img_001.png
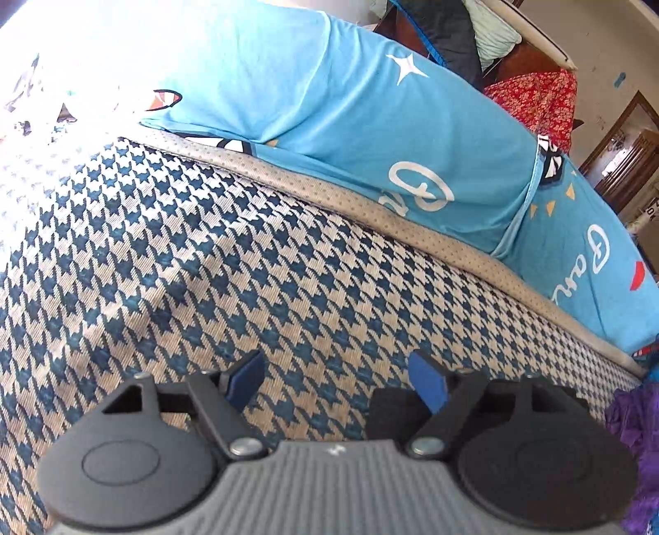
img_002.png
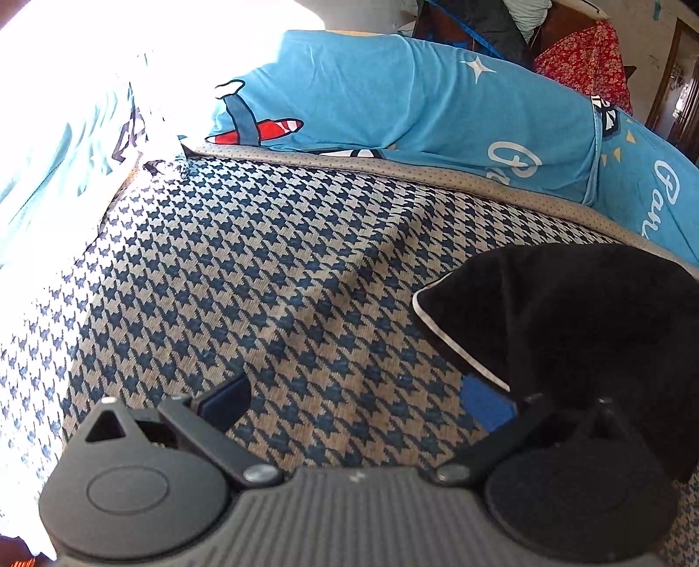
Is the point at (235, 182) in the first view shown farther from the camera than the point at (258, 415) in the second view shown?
yes

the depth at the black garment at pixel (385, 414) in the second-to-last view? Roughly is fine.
approximately 17 cm

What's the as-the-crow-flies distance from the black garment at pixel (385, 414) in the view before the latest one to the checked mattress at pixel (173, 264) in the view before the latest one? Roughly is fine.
approximately 17 cm

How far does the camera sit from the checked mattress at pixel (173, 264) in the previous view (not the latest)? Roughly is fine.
approximately 20 cm

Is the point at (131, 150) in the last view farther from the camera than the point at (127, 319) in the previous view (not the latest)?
yes

